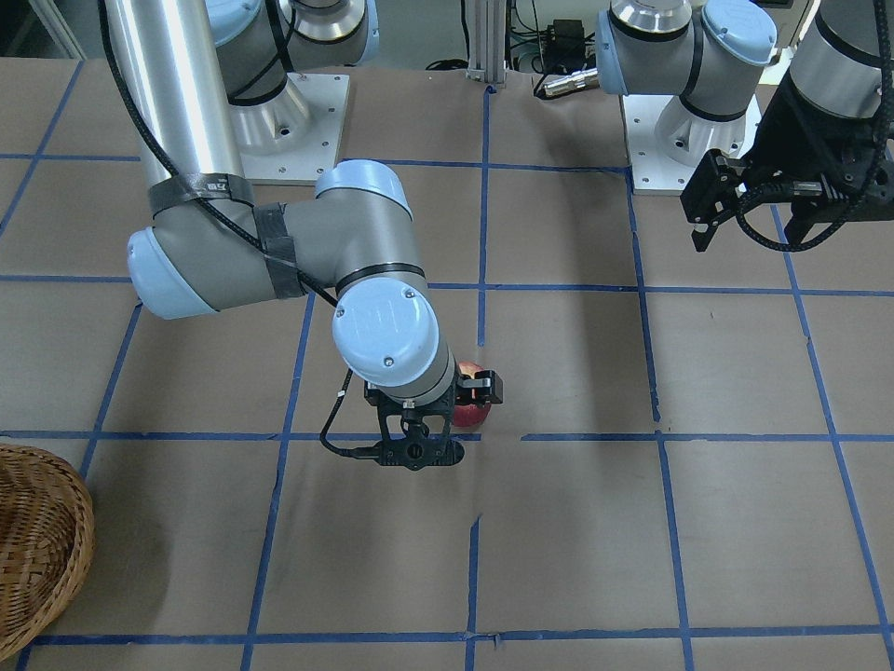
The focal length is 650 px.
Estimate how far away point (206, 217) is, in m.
0.508
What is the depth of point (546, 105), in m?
1.159
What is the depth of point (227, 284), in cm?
51.8
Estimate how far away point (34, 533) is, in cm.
74.8
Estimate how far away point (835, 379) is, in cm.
91.8
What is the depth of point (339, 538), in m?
0.782
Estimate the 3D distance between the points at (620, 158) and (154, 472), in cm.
84.0
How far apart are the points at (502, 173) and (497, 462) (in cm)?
50.4
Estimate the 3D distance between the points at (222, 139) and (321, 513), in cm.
46.3
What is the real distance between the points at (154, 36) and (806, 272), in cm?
89.1
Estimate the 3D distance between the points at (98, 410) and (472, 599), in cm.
54.6
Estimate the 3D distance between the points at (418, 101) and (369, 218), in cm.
71.6
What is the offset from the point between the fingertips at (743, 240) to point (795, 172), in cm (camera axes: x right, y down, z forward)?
-0.1, -3.2, -12.0
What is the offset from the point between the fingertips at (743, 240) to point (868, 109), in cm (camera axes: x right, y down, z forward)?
2.6, -6.0, -17.3
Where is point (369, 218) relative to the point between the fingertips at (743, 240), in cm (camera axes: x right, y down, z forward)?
-32.8, -0.7, -7.2
